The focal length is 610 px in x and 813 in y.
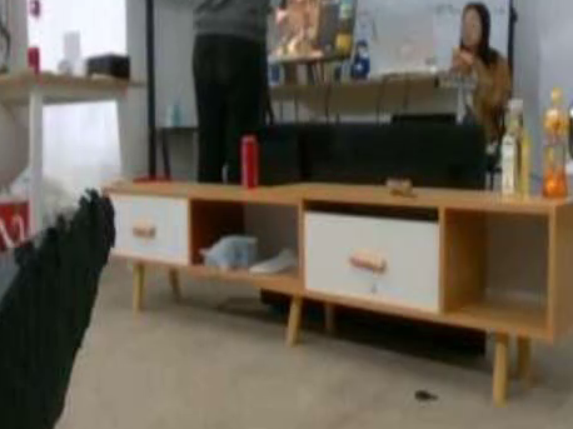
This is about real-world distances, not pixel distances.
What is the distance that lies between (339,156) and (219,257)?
0.468m

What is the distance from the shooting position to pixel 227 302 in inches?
95.37

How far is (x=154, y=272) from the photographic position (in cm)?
283.2

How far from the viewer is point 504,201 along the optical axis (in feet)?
4.742

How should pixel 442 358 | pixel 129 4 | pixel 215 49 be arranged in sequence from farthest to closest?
1. pixel 129 4
2. pixel 215 49
3. pixel 442 358

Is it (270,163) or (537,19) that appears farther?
(537,19)

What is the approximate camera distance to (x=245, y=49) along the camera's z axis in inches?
108.78

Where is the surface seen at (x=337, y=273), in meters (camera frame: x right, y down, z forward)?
(0.151, 0.125, 1.759)

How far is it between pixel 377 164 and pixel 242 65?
1.033m

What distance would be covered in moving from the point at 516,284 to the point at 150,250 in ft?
4.058

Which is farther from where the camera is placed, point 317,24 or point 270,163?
point 317,24

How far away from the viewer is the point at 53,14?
14.615 feet

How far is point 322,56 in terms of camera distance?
10.464 ft

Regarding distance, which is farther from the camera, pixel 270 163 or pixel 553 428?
pixel 270 163

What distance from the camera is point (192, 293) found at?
2.566 meters

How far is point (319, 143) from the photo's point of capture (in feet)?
6.778

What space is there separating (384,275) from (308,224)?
28.6 cm

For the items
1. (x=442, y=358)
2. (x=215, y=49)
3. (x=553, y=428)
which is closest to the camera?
(x=553, y=428)

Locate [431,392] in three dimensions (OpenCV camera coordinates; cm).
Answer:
(37.9, 34.5, 156.8)

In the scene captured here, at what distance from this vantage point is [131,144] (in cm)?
381.9

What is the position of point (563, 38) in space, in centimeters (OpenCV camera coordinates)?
(185.7, -88.8, 397.7)

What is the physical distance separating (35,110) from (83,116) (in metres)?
1.303

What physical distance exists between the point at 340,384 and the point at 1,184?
195.6 centimetres
